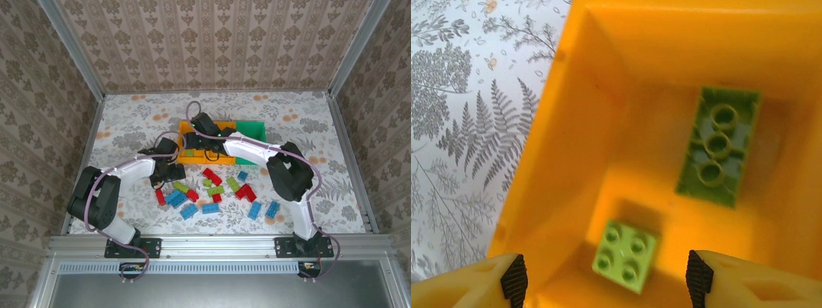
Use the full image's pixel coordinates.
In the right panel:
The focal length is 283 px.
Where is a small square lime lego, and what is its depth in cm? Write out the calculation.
Pixel: (624, 255)
Edges: (615, 282), (634, 227)
Apparent span = sqrt((634 - 615)^2 + (282 - 227)^2) = 58 px
Physical span: about 3.3 cm
Depth = focal length * physical span / apparent span = 283 * 3.3 / 58 = 16.1 cm
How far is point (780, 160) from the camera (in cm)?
15.3
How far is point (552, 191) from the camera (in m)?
0.15
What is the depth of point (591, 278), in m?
0.18
